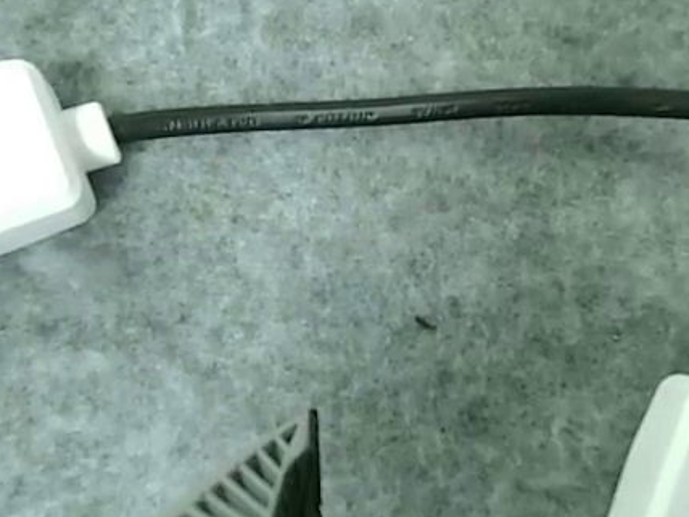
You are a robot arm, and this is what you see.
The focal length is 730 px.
Prompt: What's the depth to the spot at (375, 110)?
Response: 149 mm

Prompt: What's the depth to the spot at (623, 63)?
Response: 151 mm

Prompt: What's the depth to the spot at (646, 332)?
Response: 146 mm

